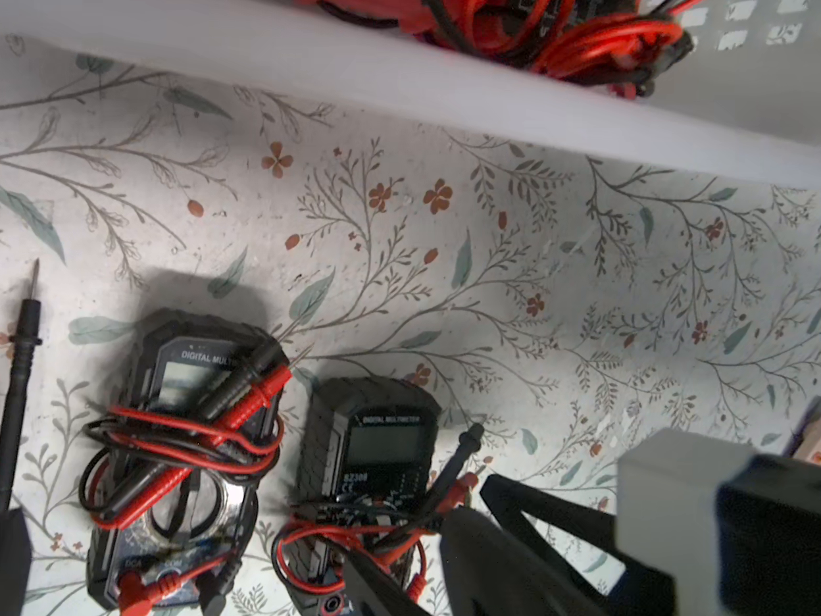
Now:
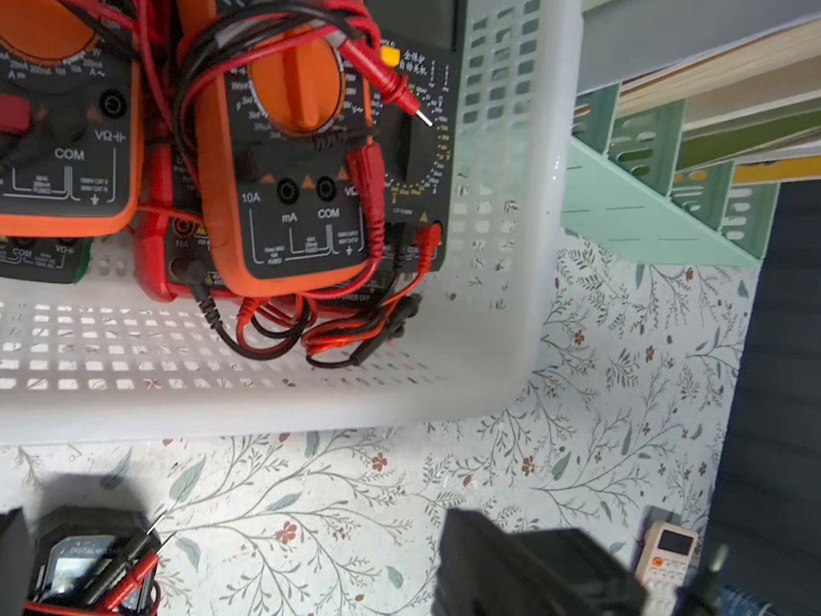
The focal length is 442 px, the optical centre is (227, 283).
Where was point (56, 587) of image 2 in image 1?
[165, 397]
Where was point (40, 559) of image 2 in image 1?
[145, 360]
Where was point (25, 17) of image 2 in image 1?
out of view
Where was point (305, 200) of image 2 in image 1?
out of view
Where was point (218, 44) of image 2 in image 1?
out of view
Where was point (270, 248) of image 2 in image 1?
out of view
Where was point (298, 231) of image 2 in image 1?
out of view
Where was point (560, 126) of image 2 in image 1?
out of view
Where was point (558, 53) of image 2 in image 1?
out of view
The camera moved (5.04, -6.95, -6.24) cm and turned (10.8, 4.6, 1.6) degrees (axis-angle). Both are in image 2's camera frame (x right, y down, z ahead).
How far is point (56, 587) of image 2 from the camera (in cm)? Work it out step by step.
In image 1: (165, 397)
Lens distortion: small, but non-square pixels can throw off triangulation
Estimated depth ≈ 22.6 cm
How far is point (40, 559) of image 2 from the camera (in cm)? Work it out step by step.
In image 1: (145, 360)
Lens distortion: small, but non-square pixels can throw off triangulation
Estimated depth ≈ 22.4 cm
